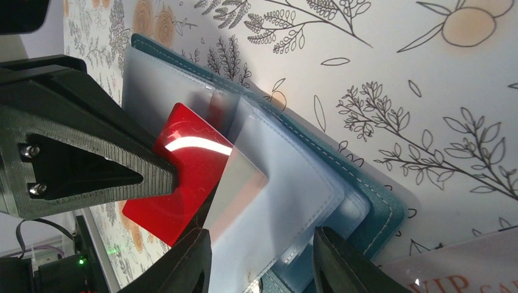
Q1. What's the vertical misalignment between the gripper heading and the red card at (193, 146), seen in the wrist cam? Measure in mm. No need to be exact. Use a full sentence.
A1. Relative to where the jaws point in the wrist view, the red card at (193, 146) is 20 millimeters up.

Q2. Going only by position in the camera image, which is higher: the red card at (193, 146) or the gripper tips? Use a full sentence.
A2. In the camera image, the red card at (193, 146) appears higher than the gripper tips.

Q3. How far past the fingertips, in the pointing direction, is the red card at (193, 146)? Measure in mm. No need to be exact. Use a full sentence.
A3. Looking down the gripper's axis, the fingertips are behind the red card at (193, 146) by 39 millimeters.

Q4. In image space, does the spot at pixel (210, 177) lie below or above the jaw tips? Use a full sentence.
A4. The spot at pixel (210, 177) appears above the jaw tips in the frame.

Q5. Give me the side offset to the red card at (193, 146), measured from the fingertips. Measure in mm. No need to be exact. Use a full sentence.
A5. Seen from the wrist camera, the red card at (193, 146) is offset from the fingertips by 34 millimeters left.

